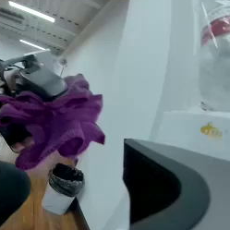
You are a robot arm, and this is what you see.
**Question:** Has the spot at [163, 14] got more than 200 cm of space between it and the camera? Answer yes or no.
**Answer:** no

**Question:** which one closer to camera, the spot at [163, 102] or the spot at [117, 139]?
**Answer:** the spot at [163, 102]

**Question:** What distance separates the spot at [100, 167] from the camera? Give it in cm.
**Answer:** approx. 93.1 cm

**Question:** Which one is farther, camera-wise: the spot at [140, 10] or the spot at [182, 134]?
**Answer:** the spot at [140, 10]

**Question:** How far back from the lens is the spot at [176, 141]? Give it in cm.
**Answer:** approx. 37.4 cm

**Question:** The spot at [163, 14] is how far from the spot at [100, 167]? Give it in cm.
**Answer:** approx. 103.4 cm

